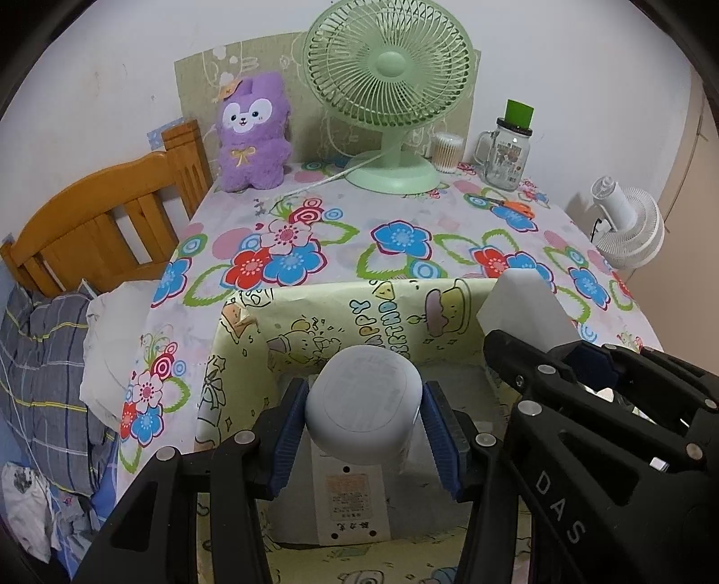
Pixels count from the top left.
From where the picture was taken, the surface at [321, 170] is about 46.7 cm away.
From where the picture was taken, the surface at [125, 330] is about 31.1 cm away.
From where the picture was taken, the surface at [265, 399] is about 16.8 cm away.
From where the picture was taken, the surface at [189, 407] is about 19.5 cm away.
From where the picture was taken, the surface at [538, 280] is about 11.3 cm away.
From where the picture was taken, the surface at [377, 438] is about 9.3 cm away.
